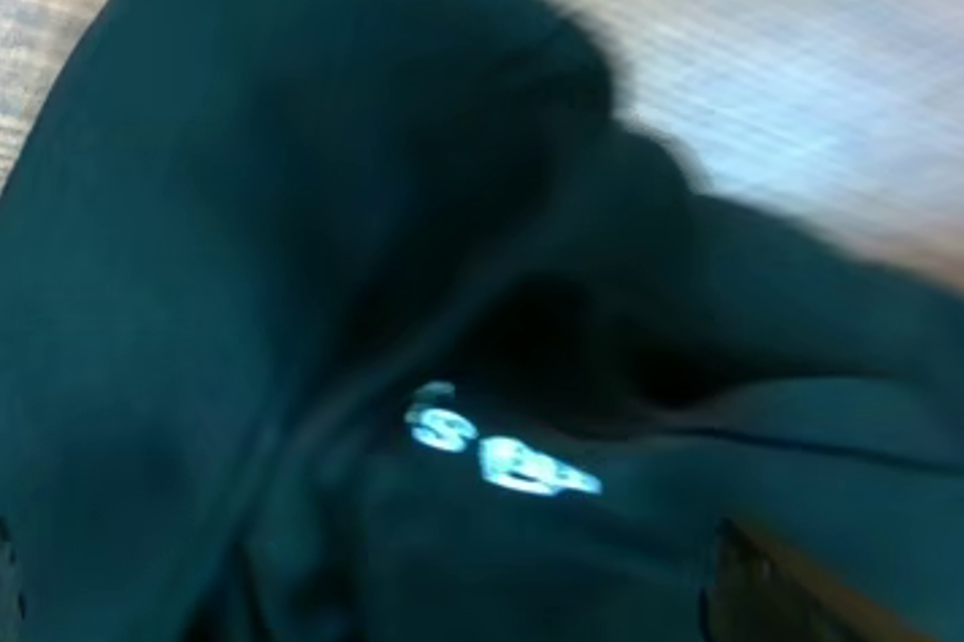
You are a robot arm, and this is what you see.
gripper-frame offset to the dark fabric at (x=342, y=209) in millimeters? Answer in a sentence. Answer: The move that takes the tool tip to the dark fabric at (x=342, y=209), in its own frame, is 4 mm to the left, 7 mm up and 81 mm forward.
